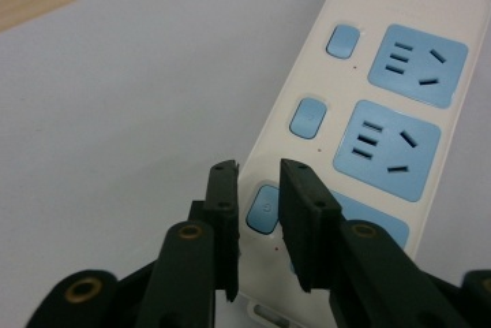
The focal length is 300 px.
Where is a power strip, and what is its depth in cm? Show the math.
Position in the image: (362, 119)
Opposite edges: (264, 126), (437, 181)
Span in pixels = √((437 - 264)² + (181 - 126)²) = 182 px
Real span ≈ 6.9 cm
Distance from the camera = focal length · real span / span in pixels = 300 · 6.9 / 182 = 11.4 cm
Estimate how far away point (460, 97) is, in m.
0.120
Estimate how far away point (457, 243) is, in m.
0.130
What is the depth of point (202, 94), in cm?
16.5
